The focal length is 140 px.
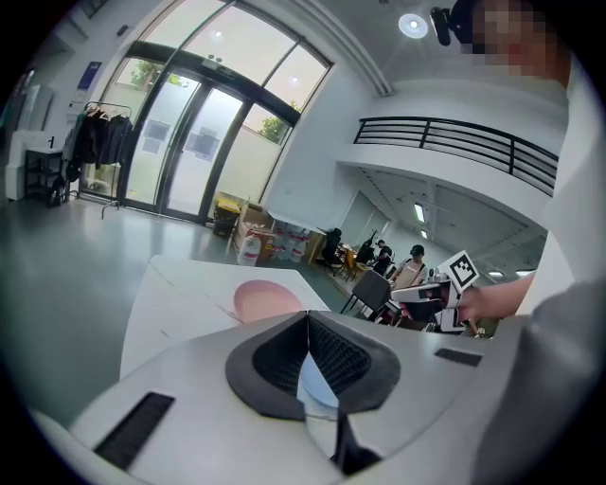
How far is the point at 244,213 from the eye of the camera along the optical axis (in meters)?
2.238

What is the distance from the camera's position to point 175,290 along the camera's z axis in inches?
13.23

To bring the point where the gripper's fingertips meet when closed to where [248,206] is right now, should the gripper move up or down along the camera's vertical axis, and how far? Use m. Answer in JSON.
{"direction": "up", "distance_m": 0.652}

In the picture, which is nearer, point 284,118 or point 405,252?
point 284,118

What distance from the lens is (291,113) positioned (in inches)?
89.77

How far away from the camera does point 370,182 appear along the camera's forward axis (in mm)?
3993

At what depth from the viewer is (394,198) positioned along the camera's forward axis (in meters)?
4.191

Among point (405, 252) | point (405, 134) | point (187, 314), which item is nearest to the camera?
point (187, 314)

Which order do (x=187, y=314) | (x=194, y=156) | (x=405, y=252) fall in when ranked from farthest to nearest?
(x=405, y=252)
(x=194, y=156)
(x=187, y=314)

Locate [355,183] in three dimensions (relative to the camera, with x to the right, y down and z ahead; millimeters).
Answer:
(1402, -1659, 3729)

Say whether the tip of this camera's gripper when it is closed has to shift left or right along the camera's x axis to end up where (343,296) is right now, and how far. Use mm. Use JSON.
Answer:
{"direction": "right", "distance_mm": 730}

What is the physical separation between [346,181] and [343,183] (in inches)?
4.60

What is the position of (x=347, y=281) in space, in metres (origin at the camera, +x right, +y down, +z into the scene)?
(1.147, 1.090, 3.801)

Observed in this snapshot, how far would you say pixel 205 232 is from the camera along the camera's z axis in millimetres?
2261

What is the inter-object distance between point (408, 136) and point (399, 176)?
901 millimetres

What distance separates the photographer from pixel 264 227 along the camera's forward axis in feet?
7.790

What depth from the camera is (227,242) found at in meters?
2.361

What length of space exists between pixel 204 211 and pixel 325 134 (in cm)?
288.6

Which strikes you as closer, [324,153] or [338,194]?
[324,153]

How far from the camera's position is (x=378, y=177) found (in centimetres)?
342.2

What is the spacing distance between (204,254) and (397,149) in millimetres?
3590

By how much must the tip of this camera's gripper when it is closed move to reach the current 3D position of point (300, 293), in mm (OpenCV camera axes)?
(-31, 186, 543)

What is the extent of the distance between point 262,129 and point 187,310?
121.53 inches

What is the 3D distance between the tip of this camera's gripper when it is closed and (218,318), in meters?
0.384

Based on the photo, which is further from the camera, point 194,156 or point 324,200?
point 324,200

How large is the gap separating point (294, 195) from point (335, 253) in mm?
2219

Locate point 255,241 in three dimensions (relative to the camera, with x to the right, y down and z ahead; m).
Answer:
(-0.691, -0.019, 1.910)
